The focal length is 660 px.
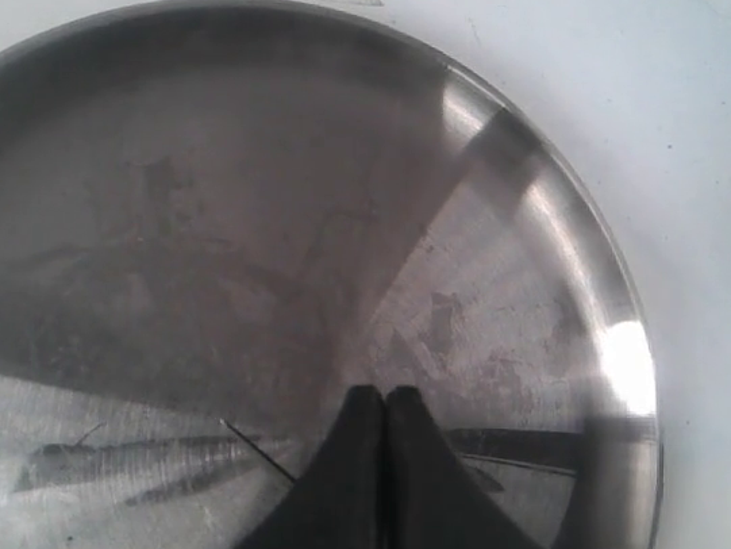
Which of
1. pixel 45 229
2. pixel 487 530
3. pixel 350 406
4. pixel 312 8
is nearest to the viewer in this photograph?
pixel 487 530

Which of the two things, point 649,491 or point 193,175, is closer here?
point 193,175

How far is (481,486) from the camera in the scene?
0.703 ft

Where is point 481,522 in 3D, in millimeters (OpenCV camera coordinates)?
(13, 28, 75)

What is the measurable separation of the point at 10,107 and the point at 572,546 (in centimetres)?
21.2

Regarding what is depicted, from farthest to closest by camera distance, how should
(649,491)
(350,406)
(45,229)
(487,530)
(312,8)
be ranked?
(649,491) → (312,8) → (45,229) → (350,406) → (487,530)

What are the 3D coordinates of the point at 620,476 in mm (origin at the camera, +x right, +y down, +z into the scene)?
(89, 70, 234)

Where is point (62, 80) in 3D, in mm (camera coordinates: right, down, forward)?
(-77, -50, 172)

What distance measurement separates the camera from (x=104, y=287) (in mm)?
178

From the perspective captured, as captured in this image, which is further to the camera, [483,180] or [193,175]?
[483,180]

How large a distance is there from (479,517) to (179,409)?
0.405 ft

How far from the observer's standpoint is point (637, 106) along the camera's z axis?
26.5 centimetres

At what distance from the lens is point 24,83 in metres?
0.17

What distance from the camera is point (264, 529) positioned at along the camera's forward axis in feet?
0.24

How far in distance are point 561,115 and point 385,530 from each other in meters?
0.20

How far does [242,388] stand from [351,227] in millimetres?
58

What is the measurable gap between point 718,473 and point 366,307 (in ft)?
0.52

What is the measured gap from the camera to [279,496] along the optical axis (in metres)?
0.19

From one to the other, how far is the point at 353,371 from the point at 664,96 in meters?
0.18

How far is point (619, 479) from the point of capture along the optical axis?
0.23m

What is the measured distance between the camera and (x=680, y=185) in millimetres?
269

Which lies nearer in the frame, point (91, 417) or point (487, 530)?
point (487, 530)

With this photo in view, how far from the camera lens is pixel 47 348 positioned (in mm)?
172
